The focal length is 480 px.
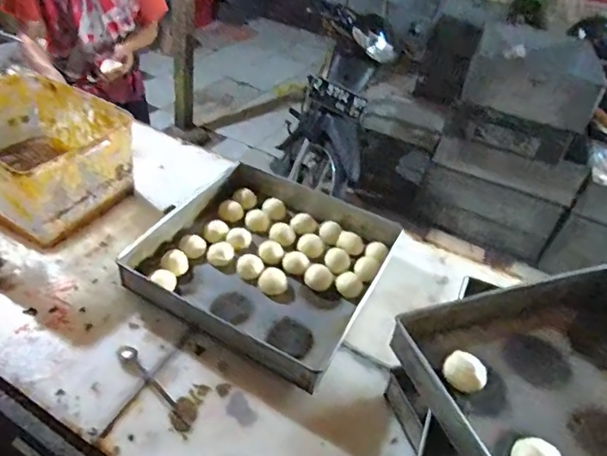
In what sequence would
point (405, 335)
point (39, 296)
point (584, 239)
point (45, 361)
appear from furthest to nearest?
1. point (584, 239)
2. point (39, 296)
3. point (45, 361)
4. point (405, 335)

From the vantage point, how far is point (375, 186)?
2.779m

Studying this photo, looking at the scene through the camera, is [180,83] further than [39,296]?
Yes

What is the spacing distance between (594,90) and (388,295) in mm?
1641

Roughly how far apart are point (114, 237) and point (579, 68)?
237.9cm

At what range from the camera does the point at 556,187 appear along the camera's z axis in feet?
7.606

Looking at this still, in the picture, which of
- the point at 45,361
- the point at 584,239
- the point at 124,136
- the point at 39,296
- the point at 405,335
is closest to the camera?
the point at 405,335

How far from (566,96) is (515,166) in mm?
372

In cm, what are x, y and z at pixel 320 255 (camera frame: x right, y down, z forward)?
(3.2, 5.5, 98.7)

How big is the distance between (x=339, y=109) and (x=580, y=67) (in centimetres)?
123.2

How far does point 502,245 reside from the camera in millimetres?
2525

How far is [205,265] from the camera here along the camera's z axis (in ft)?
3.078

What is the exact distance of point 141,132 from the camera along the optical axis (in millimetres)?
1174

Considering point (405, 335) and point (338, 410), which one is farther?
point (338, 410)

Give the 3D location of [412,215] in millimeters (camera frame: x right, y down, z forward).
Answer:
(584, -68, 2652)

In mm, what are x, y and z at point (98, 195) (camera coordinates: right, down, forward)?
(-434, -69, 983)

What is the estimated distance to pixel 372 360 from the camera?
2.764 ft

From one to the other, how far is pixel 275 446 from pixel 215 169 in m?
0.737

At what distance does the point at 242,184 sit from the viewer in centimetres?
110.9

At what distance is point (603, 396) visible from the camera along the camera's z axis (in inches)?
26.95

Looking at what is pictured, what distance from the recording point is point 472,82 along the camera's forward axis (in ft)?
7.572

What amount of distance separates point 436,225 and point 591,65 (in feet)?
3.435
